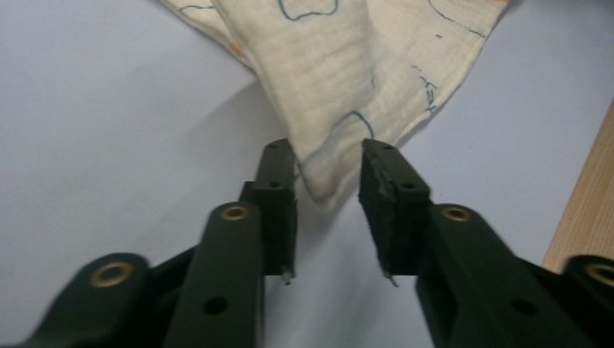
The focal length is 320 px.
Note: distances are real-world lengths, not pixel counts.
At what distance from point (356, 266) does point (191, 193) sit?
69 millimetres

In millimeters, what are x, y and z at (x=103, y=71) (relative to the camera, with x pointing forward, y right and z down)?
(140, -91, -46)

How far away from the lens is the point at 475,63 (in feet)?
0.585

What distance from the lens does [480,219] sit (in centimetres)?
7.2

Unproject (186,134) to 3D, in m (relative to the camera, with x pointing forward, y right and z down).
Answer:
(0.132, -0.051, -0.017)

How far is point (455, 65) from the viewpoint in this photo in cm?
17.3

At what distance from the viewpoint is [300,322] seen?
0.108 m

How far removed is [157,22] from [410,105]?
0.132 meters

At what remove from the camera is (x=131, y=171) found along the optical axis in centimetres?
12.2

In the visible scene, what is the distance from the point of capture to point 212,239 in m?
0.065

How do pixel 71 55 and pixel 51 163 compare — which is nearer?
pixel 51 163

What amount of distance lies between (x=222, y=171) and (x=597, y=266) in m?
0.115

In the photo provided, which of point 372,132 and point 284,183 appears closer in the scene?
point 284,183

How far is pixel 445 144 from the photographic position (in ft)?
0.495

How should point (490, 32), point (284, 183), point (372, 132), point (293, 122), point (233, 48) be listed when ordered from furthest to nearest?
point (490, 32), point (233, 48), point (372, 132), point (293, 122), point (284, 183)

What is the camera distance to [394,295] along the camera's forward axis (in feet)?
0.383

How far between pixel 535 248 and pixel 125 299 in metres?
0.153
